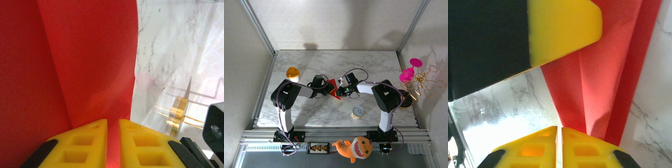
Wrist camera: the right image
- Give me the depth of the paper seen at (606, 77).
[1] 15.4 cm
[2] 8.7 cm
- 2
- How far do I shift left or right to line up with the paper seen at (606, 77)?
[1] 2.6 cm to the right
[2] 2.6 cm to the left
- 1
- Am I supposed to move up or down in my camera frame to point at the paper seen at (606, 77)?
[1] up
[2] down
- 1
